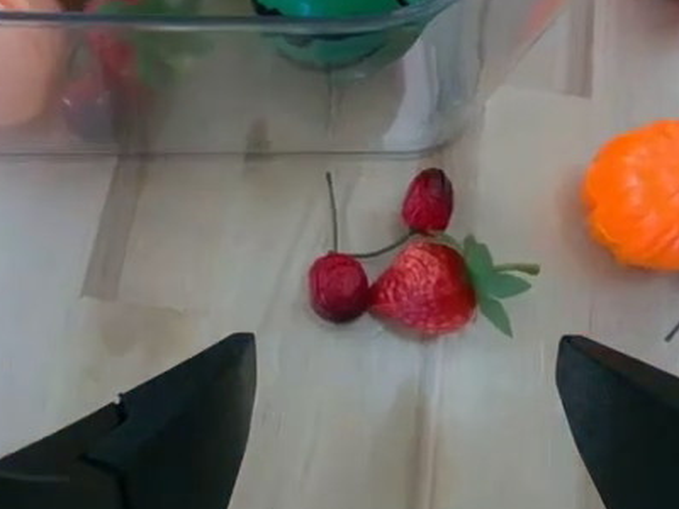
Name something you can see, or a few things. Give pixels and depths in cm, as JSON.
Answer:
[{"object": "strawberry", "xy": [425, 284], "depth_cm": 17.0}]

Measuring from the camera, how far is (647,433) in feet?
0.251

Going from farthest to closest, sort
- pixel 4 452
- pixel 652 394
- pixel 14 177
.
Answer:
pixel 14 177
pixel 4 452
pixel 652 394

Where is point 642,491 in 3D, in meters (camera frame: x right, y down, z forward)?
(0.045, 0.035, 0.078)

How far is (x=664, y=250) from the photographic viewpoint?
176 millimetres

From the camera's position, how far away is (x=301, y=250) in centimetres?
19.6

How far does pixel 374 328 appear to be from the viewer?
19.0 centimetres

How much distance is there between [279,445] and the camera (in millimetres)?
178

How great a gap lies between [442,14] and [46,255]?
15.1cm

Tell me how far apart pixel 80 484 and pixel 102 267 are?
5.91 inches

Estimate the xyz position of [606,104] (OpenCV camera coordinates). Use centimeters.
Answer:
(10.8, -6.1, 21.9)

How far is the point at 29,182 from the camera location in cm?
19.7

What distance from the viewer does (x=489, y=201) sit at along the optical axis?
0.204 meters

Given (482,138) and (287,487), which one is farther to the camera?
(482,138)

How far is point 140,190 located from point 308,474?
114mm

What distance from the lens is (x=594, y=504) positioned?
0.178 meters

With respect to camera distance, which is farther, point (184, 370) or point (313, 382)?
point (313, 382)

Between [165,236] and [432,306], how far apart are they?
0.095m
